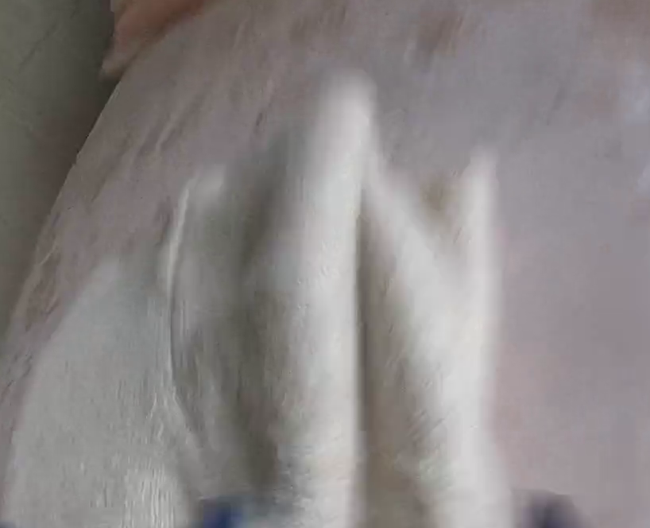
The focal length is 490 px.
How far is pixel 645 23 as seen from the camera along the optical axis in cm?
20.1

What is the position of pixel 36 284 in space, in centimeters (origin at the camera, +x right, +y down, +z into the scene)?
(-35.0, 0.4, 52.9)

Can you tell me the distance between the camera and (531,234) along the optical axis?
16.1 cm

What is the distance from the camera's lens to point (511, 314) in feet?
0.489

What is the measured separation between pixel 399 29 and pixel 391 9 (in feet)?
0.147

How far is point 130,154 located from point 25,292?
0.218 meters

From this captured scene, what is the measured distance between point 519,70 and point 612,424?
0.627 ft

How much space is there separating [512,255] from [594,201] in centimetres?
3.6

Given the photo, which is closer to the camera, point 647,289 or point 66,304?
point 647,289

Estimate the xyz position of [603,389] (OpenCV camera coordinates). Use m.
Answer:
(0.077, 0.032, 0.118)

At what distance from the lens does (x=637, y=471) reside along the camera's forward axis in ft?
0.330

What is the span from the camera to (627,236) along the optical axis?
13.8cm

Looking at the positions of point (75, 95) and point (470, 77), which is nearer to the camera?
point (470, 77)

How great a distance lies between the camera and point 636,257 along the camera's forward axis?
0.132 m

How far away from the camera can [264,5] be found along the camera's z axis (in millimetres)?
556

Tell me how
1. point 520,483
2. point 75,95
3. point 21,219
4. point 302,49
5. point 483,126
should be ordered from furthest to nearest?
point 75,95 → point 21,219 → point 302,49 → point 483,126 → point 520,483

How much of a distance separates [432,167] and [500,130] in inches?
1.42

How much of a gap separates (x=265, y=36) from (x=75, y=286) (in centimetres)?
30.8

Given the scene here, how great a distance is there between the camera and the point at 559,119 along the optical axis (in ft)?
0.632

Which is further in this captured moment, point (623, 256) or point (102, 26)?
point (102, 26)

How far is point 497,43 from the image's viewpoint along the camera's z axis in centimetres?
25.8

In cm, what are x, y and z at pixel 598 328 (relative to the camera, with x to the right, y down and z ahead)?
(8.0, 1.6, 12.9)

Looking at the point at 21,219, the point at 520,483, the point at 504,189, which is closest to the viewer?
the point at 520,483
